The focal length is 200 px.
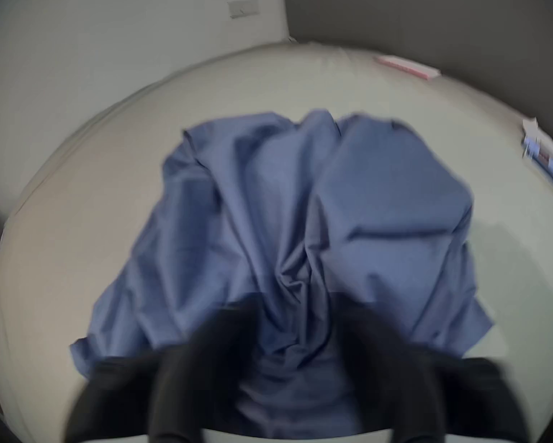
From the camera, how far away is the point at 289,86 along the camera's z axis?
375 mm

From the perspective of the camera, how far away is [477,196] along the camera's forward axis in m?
0.16

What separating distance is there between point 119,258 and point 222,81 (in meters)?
0.53

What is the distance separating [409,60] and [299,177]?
775 mm

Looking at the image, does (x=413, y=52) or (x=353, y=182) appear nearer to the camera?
(x=353, y=182)

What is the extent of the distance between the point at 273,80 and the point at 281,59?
0.870ft

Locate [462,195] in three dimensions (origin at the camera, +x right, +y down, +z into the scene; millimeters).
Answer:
(180, -22, 142)

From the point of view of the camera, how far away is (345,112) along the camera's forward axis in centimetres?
28.2

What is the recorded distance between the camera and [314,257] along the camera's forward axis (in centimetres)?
15.2

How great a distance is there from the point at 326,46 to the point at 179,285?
3.481ft

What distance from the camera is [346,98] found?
312mm

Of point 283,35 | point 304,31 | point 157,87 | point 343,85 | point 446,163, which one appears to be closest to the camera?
point 446,163

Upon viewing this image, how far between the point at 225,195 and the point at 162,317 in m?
0.13

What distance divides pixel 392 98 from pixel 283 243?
0.36 meters

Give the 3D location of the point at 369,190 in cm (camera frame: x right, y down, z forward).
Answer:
(7.7, -2.5, 15.5)

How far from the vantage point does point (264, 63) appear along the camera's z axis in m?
0.55

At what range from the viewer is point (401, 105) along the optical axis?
284 millimetres

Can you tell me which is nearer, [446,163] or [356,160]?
[356,160]

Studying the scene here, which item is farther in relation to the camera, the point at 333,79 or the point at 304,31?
the point at 304,31

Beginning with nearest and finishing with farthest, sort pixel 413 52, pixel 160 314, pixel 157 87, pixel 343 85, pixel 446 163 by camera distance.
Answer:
pixel 160 314, pixel 446 163, pixel 343 85, pixel 413 52, pixel 157 87

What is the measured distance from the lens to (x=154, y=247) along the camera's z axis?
197 millimetres

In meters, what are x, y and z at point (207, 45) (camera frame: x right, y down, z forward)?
(-0.389, -0.899, 0.767)

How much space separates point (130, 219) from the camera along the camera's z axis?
219 mm
